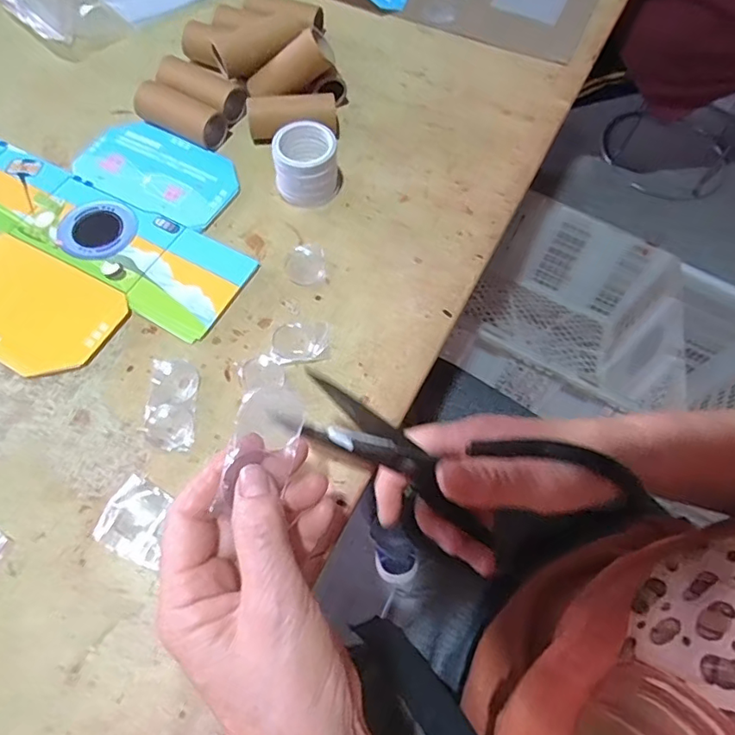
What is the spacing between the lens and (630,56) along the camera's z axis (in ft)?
3.607

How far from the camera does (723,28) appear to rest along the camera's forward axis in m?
1.011

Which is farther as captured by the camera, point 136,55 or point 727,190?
point 727,190

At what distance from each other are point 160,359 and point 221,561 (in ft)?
0.550

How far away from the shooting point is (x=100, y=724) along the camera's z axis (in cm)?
27.4

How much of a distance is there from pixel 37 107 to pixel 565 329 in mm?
878

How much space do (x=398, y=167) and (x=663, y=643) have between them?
369 millimetres

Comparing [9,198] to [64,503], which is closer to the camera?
[64,503]

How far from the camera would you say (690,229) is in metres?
1.455

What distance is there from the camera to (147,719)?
27.5 cm

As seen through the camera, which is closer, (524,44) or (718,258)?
(524,44)

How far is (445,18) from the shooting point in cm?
53.2

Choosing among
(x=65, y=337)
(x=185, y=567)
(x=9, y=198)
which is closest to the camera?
(x=185, y=567)

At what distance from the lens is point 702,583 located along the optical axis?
28.0cm

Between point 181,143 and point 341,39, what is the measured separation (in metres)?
0.201

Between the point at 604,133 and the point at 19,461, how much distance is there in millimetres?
1800

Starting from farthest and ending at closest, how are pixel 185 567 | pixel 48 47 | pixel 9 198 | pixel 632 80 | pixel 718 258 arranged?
1. pixel 718 258
2. pixel 632 80
3. pixel 48 47
4. pixel 9 198
5. pixel 185 567

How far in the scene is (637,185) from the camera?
1516 mm

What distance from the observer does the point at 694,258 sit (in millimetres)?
1465

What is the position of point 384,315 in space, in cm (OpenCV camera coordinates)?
(1.2, -3.8, 38.0)

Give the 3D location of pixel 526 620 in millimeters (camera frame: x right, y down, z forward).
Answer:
(116, 185, 403)

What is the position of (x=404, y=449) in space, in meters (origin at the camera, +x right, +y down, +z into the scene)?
(0.019, 0.042, 0.276)
